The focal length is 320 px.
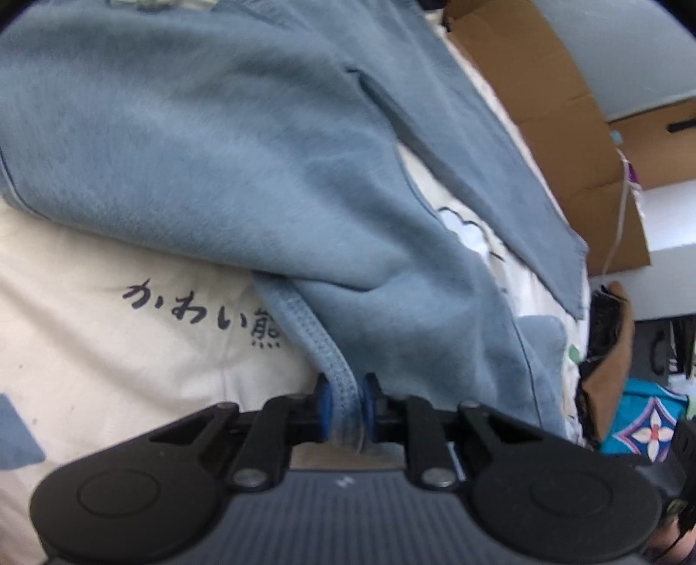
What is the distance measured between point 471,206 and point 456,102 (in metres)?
0.157

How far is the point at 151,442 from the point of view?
0.212ft

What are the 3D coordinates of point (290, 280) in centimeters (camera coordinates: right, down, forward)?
(-2.6, -1.2, 15.0)

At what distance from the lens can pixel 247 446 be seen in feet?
0.235

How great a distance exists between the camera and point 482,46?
0.525m

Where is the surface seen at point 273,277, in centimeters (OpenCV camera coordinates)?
(-3.4, -1.3, 15.0)

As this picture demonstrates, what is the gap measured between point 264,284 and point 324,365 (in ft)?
0.156

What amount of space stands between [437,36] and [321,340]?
0.458 metres

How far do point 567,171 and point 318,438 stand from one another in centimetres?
82.6

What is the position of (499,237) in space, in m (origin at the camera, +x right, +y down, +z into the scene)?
(0.196, -0.086, 0.372)

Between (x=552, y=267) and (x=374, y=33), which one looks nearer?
(x=374, y=33)

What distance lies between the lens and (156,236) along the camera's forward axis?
122 mm

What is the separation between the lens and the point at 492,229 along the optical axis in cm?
36.0

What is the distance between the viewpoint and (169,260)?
147mm

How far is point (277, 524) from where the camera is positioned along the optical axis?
0.047 meters

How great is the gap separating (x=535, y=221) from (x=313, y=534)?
21.27 inches

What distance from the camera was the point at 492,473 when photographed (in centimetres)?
5.8

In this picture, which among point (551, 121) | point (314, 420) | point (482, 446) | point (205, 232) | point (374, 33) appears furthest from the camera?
point (551, 121)

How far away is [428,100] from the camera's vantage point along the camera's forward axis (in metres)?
0.306

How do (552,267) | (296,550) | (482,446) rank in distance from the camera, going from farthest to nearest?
(552,267)
(482,446)
(296,550)

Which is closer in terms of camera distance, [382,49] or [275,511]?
[275,511]

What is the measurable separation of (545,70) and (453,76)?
15.41 inches

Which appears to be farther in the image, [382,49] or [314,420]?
[382,49]
